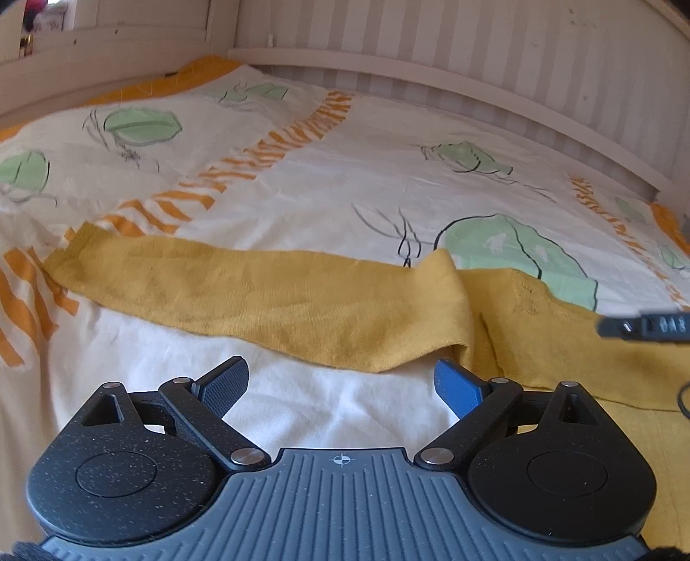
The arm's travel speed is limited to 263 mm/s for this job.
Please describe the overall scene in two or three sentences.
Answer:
A mustard-yellow garment lies spread across a white bed cover decorated with green shapes and orange stripes. A pale slatted panel with a curved rail rises behind the bed. A black and grey gripper occupies the bottom of the view, and part of another dark device is visible at the right edge.
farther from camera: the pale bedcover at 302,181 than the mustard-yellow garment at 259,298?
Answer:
yes
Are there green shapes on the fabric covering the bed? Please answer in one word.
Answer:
Yes
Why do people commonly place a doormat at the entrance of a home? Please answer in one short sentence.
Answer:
A doormat allows people to wipe dirt and moisture from their shoes before entering.
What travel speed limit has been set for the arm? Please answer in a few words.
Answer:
263 mm/s
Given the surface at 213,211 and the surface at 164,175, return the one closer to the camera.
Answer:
the surface at 213,211
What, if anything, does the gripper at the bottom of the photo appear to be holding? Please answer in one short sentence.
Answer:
The gripper does not appear to be holding anything.
